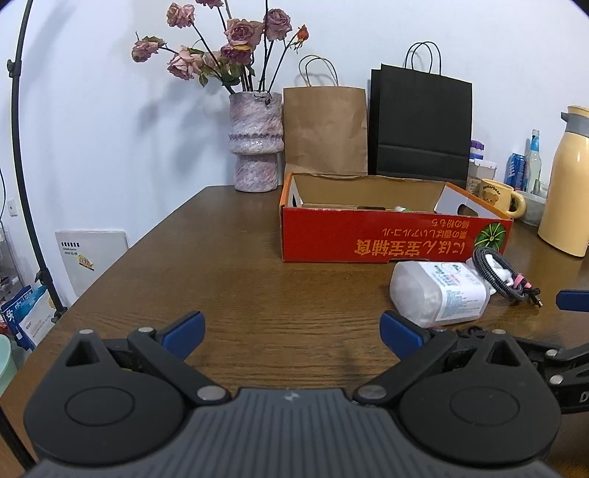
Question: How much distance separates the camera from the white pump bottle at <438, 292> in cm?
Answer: 20cm

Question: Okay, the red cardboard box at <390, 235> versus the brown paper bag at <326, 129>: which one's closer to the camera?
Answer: The red cardboard box

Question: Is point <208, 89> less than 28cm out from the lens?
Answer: Nope

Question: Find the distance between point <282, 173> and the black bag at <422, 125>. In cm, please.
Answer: 37cm

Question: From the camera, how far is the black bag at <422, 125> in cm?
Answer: 55cm

